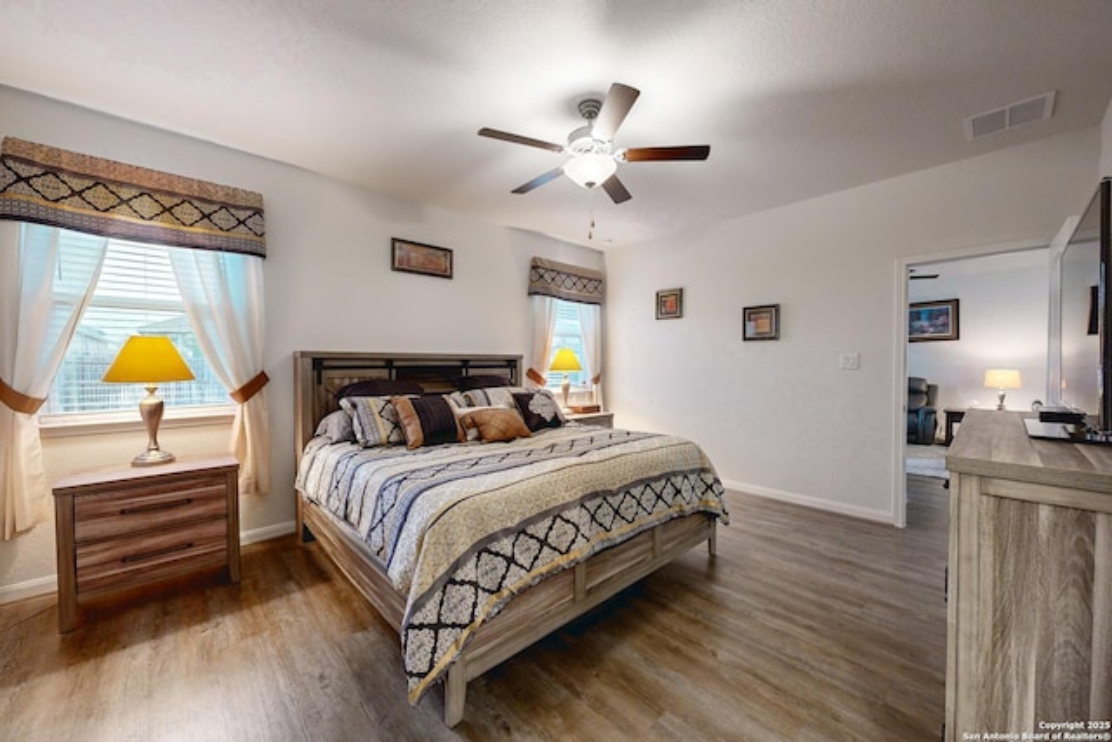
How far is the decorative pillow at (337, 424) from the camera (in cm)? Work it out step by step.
Edge pixels: (314, 433), (354, 433)
Physical size ≈ 25.9 cm
Size in pixels = 354 - 314 = 40 px
Focal length ≈ 440 px
Distance = focal length · physical size / size in pixels = 440 · 25.9 / 40 = 284.9 cm
